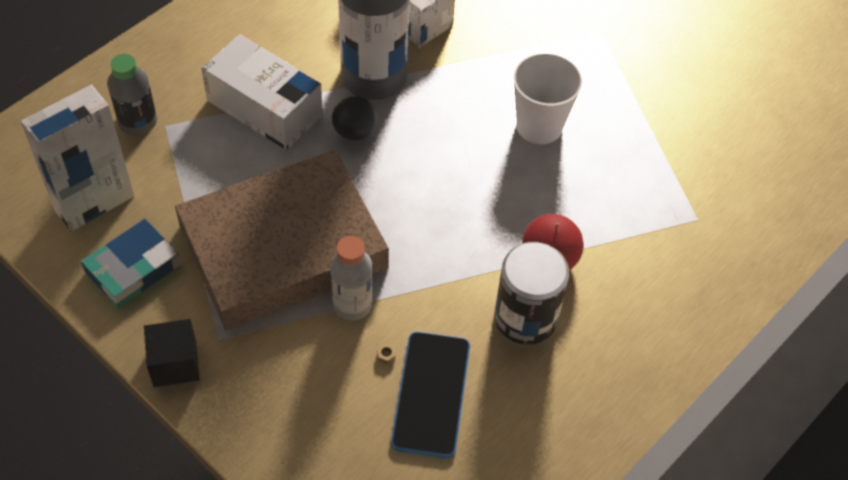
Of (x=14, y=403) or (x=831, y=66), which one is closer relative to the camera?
(x=831, y=66)

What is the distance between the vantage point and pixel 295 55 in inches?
64.24

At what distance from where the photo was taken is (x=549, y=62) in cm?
153.3

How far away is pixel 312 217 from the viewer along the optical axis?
1.433 m

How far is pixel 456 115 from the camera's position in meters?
1.583

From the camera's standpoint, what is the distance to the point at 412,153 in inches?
60.90

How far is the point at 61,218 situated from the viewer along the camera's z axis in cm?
146.7

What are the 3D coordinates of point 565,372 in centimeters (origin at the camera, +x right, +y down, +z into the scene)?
(16.1, 15.0, 138.2)

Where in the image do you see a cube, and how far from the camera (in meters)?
(171, 353), 1.321 meters

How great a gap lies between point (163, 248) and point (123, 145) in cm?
18.8

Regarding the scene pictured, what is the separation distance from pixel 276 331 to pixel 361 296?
11.1 cm

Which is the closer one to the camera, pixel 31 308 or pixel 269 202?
pixel 269 202

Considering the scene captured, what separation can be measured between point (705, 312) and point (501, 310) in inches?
9.92

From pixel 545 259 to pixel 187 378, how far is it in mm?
417

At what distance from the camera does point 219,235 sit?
141.5 cm

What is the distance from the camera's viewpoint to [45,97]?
5.176 ft

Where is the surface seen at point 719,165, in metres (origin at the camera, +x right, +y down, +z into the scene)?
(0.377, -0.095, 1.553)

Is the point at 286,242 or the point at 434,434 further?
the point at 286,242
